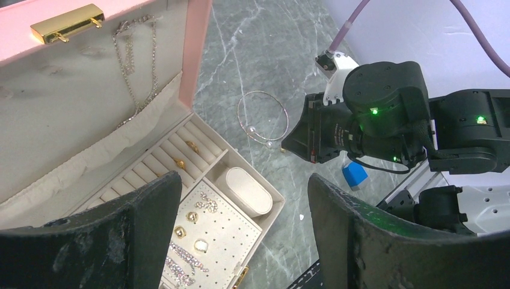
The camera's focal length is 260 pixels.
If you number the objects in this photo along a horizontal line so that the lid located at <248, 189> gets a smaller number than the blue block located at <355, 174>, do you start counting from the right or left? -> Left
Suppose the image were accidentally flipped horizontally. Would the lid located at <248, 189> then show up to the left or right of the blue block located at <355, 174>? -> Right
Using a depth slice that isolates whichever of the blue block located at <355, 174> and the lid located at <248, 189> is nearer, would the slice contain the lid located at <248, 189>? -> Yes
